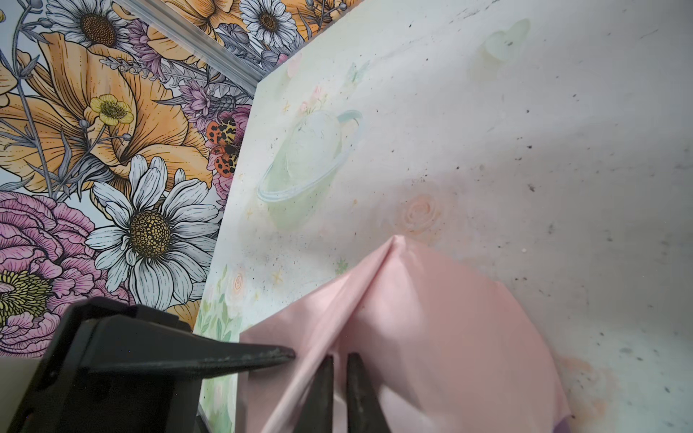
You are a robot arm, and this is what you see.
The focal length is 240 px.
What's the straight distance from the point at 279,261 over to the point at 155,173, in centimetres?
41.8 cm
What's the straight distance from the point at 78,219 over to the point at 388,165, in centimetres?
62.4 cm
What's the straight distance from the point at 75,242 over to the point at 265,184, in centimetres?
39.9 cm
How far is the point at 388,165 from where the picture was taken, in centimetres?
27.7 cm
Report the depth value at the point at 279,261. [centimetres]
39.1 cm
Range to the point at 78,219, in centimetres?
49.0 cm
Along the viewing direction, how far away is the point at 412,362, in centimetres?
8.1 cm
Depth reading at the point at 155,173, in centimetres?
57.0 cm
